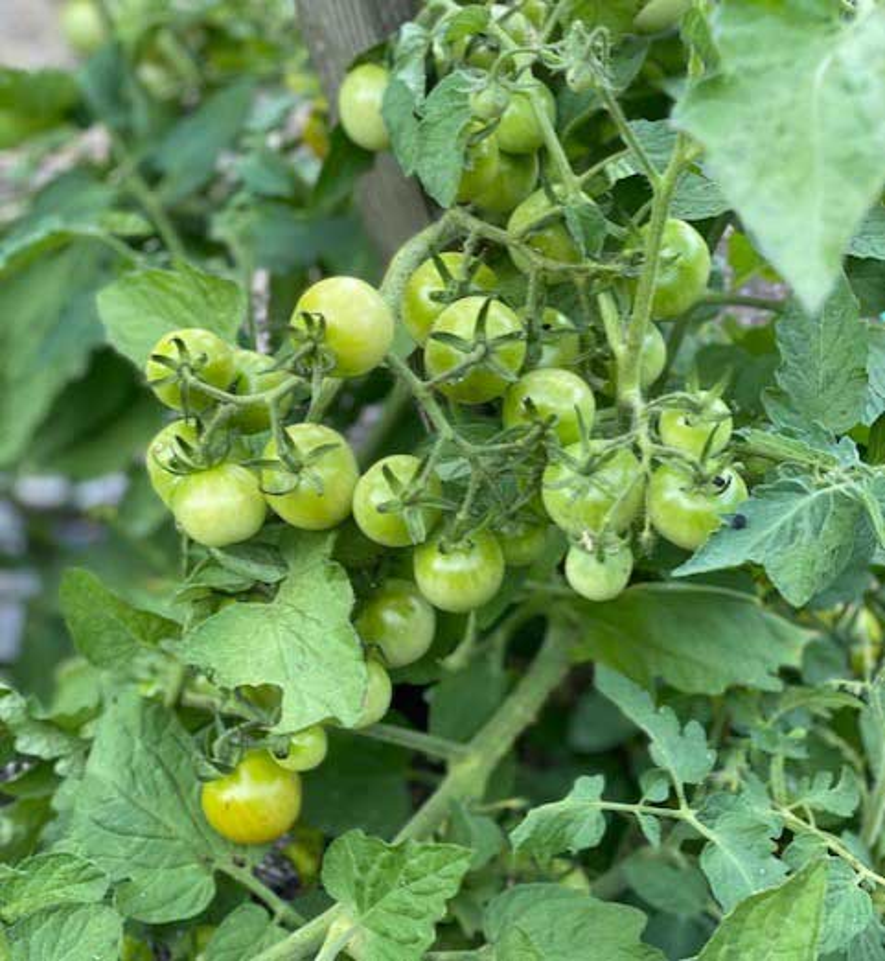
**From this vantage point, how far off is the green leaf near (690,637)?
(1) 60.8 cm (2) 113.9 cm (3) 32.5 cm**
1

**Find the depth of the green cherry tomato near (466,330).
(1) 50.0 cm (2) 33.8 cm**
1

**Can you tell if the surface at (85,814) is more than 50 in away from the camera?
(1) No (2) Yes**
1

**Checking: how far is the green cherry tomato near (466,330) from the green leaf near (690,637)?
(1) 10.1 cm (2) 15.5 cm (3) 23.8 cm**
2

